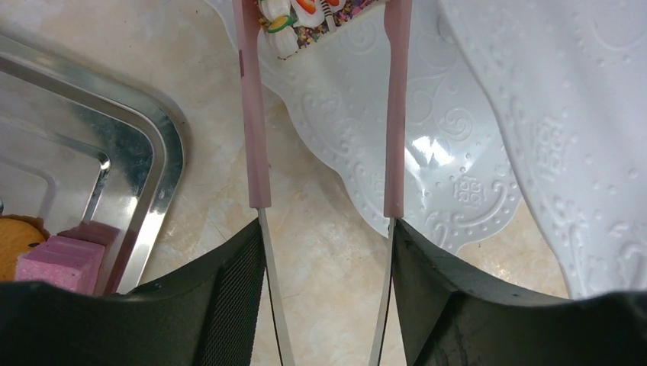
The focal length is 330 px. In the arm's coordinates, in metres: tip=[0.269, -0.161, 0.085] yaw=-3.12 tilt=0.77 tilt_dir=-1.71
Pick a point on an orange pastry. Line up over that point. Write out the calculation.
Orange pastry: pixel (19, 234)
Spot straight below the gripper: (313, 200)
Error right in the image ≈ -0.167 m
Error up in the image ≈ -0.013 m
Image right, in the arm's axes = (cos(yaw), sin(yaw)) = (cos(-3.12), sin(-3.12)) = (-1.000, -0.022)
Image up, in the arm's axes = (-sin(yaw), cos(yaw)) = (0.022, -1.000)
Move = error right · image right + error up · image up = -0.167 · (-1.000, -0.022) + (-0.013) · (0.022, -1.000) = (0.167, 0.017) m
Target = tip + move = (0.269, -0.161) + (0.167, 0.017) = (0.436, -0.144) m
Distance to move = √(0.167² + 0.017²) = 0.168 m
Lined up already (within 0.02 m)? 0.168 ≥ 0.02, so no
